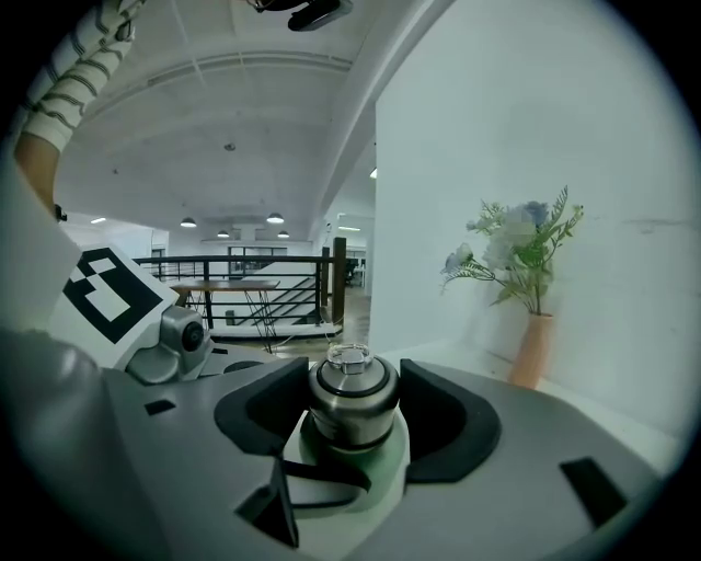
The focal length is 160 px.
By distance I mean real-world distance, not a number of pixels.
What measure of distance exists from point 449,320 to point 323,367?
45.0 cm

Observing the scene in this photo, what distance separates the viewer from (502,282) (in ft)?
0.71

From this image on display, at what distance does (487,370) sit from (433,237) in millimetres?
404

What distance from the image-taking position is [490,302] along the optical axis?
313 millimetres

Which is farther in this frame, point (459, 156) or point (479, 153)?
point (459, 156)

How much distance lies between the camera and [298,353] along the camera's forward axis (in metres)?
1.64

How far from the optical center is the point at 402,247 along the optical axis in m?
0.67

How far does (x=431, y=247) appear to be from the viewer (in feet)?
1.66

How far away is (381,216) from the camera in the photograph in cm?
84.5

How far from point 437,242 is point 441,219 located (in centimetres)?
7.3

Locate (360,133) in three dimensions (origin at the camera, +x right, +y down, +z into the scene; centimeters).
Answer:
(8.4, -134.9, 121.4)

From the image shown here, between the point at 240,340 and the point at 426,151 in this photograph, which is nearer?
the point at 426,151

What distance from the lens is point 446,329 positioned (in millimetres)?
437

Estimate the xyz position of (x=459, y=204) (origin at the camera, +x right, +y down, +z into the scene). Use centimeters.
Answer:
(29.8, -21.1, 38.6)

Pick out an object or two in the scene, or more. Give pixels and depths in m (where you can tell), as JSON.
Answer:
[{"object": "steel lid", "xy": [351, 397], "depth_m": 0.083}, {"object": "vase", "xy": [532, 347]}]

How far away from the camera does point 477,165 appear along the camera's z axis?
313 millimetres

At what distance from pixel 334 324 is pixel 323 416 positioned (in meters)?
2.19
